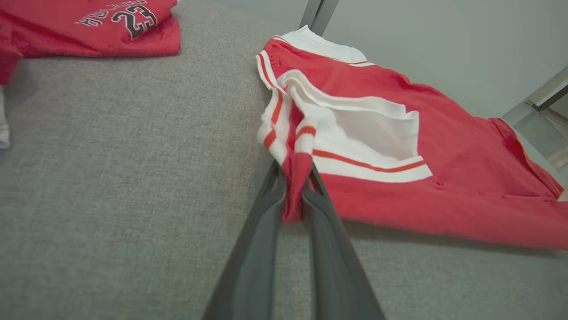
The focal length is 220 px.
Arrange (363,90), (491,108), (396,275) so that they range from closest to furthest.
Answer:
(396,275), (363,90), (491,108)

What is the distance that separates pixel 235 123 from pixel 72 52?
0.131m

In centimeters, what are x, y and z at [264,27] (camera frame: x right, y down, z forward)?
(-2.8, -18.0, 30.7)

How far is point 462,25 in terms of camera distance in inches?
25.55

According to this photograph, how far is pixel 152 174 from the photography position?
0.418 feet

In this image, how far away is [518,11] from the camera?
614mm

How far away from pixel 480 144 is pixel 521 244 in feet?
0.461

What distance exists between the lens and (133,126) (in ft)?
0.459

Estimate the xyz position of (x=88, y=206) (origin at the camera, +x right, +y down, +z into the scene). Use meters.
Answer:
(-0.102, 0.028, 0.108)

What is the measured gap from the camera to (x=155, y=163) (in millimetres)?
131

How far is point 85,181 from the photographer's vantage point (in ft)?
0.373

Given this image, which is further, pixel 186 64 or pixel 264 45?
pixel 264 45

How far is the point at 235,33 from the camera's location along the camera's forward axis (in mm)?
263

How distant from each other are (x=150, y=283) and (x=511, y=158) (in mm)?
443

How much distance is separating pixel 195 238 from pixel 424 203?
166 millimetres

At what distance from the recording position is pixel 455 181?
21.9cm

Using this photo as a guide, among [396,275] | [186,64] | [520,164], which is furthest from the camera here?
[520,164]

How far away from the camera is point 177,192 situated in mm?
127

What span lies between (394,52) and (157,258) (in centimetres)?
83.8

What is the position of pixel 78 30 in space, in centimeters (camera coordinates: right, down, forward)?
(-15.9, -9.4, 15.7)

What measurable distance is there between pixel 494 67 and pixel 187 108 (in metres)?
1.081

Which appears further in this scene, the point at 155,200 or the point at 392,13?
the point at 392,13

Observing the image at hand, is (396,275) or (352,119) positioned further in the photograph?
(352,119)
